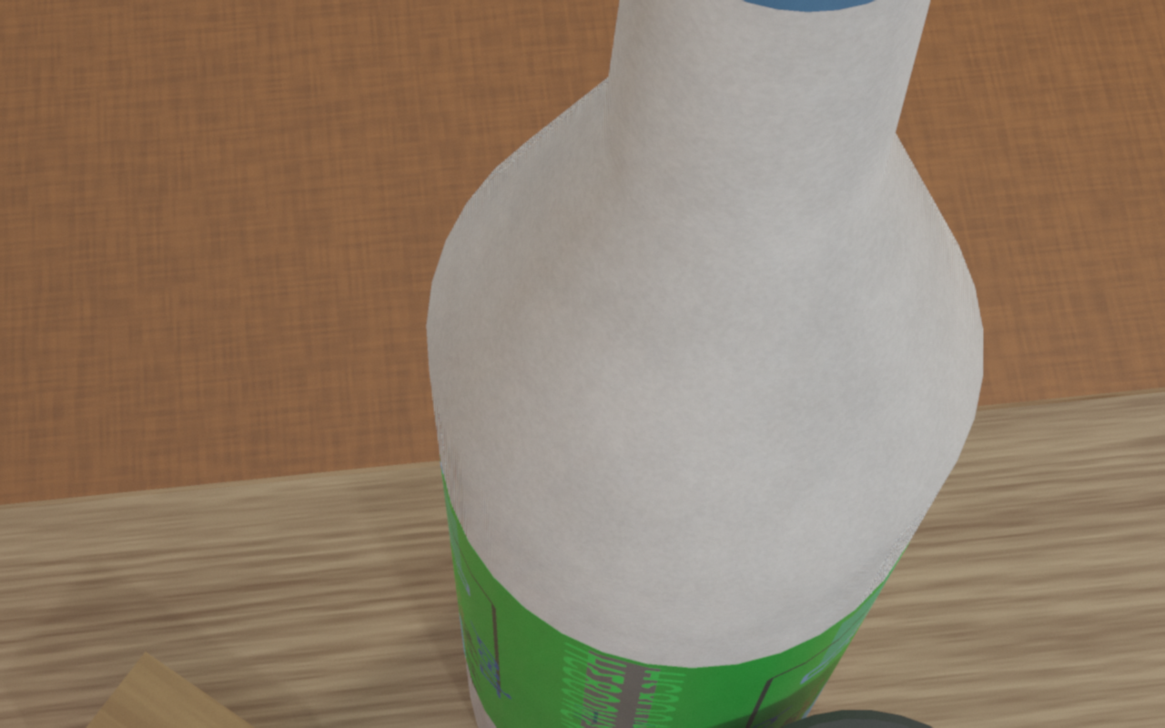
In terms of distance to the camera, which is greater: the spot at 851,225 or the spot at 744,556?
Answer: I'd go with the spot at 744,556.
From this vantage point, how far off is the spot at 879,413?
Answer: Roughly 9 in.
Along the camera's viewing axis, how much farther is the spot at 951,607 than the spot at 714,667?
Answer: It's 6 in deeper.
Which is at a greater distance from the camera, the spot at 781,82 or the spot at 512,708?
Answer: The spot at 512,708 is more distant.
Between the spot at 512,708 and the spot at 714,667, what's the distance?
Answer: Straight line: 3 in.
